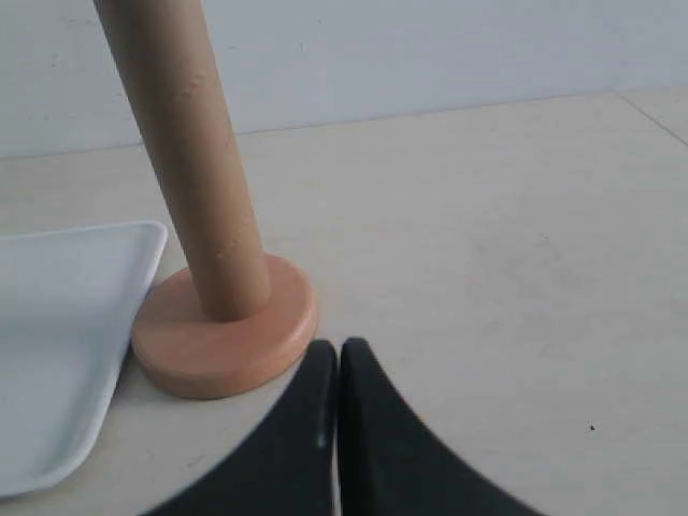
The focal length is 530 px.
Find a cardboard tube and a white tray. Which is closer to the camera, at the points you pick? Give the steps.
Cardboard tube: pixel (158, 40), depth ~ 25.5 cm
White tray: pixel (75, 285), depth ~ 43.9 cm
Compare the depths: 25.5 < 43.9
Answer: cardboard tube
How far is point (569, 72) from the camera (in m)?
0.653
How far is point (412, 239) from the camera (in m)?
0.451
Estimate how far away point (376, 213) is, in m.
0.490
